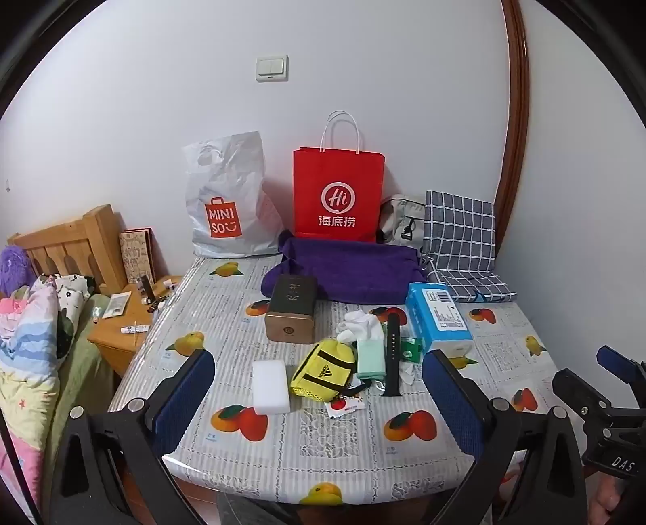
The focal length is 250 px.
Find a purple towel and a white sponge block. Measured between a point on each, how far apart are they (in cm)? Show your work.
Purple towel: pixel (353, 272), depth ≈ 60.5 cm
White sponge block: pixel (270, 391), depth ≈ 31.3 cm
Offset in the image plane ≈ 22.9 cm
Depth offset = 60.5 - 31.3 = 29.2 cm
Distance = sqrt(offset in the image plane^2 + depth offset^2) = sqrt(22.9^2 + 29.2^2) = 37.1 cm
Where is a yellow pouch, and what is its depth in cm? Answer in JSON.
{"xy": [321, 376], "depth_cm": 34.9}
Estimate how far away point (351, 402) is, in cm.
32.7
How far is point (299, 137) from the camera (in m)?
0.62
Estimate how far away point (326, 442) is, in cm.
28.2
